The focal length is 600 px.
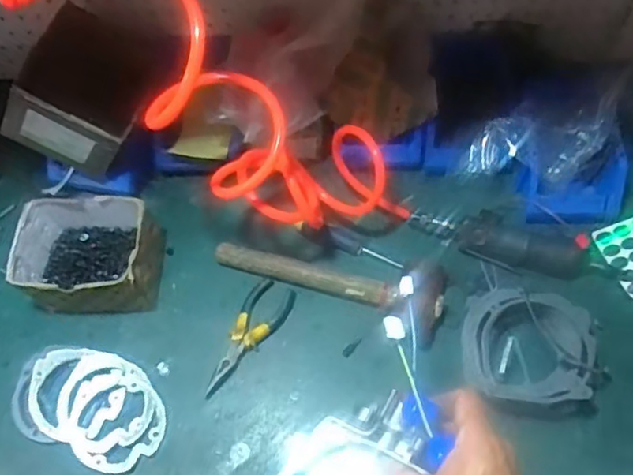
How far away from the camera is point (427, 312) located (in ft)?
2.302

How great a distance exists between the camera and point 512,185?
778 millimetres

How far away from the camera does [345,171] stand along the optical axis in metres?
0.759

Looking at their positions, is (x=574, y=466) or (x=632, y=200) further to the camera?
(x=632, y=200)

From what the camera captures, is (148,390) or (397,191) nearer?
(148,390)

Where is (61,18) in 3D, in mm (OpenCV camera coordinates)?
(-307, -264, 724)

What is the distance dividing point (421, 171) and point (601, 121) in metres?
0.228

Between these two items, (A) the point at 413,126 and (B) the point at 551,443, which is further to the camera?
(A) the point at 413,126

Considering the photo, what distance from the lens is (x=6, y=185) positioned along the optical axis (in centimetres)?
85.3

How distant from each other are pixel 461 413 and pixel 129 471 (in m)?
0.400

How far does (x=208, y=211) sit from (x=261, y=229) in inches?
2.94

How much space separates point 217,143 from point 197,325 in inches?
9.50

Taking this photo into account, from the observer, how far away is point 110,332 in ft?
2.427

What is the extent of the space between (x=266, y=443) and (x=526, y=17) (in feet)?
2.101

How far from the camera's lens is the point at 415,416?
1.504 ft

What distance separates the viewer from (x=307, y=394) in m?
0.697

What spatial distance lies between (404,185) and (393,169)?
28 millimetres

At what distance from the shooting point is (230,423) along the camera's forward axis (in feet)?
2.240

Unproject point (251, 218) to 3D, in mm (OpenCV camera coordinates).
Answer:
(-86, -26, 794)

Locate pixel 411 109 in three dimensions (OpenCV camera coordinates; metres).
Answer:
(0.114, -0.154, 0.722)

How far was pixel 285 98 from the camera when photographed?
2.209ft
